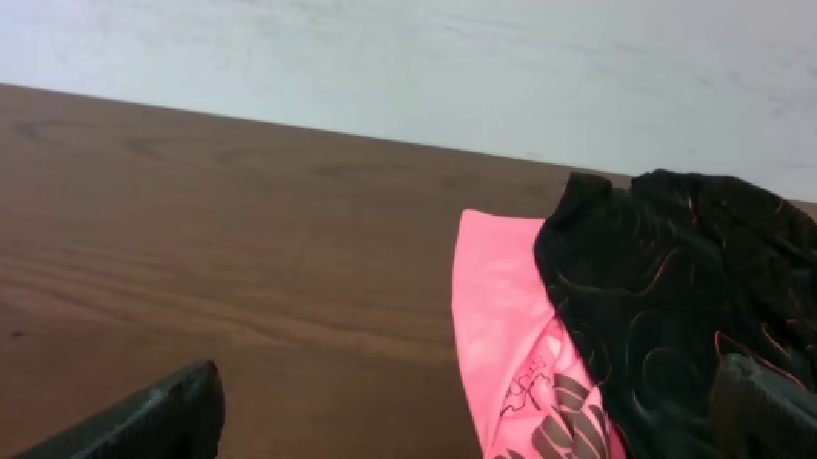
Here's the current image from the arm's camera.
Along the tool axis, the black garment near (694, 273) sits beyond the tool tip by 27.8 cm.
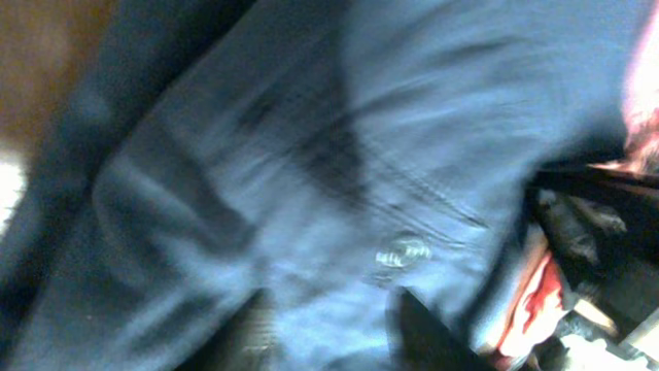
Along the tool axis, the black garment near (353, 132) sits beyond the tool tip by 7.2 cm.
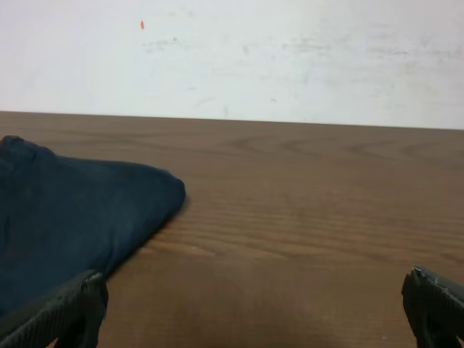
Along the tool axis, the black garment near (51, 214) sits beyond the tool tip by 18.3 cm.
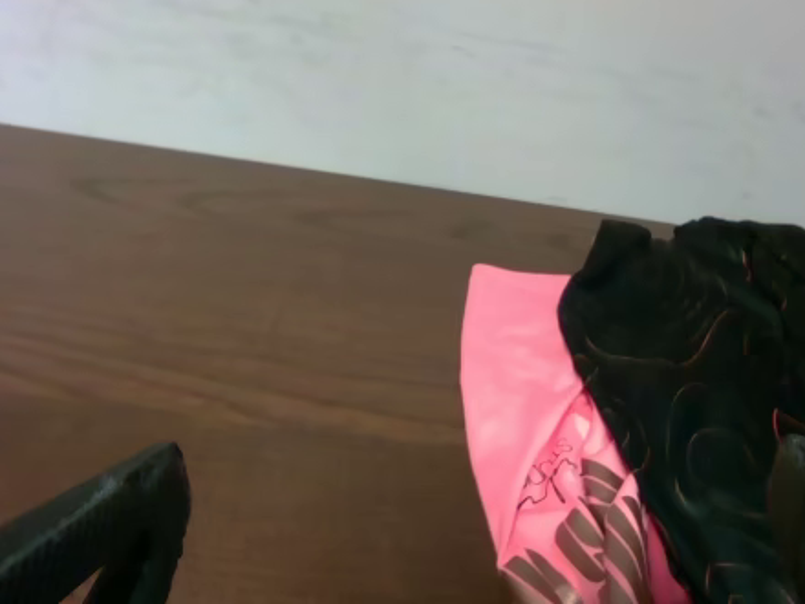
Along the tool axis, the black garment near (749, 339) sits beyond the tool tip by 27.9 cm.
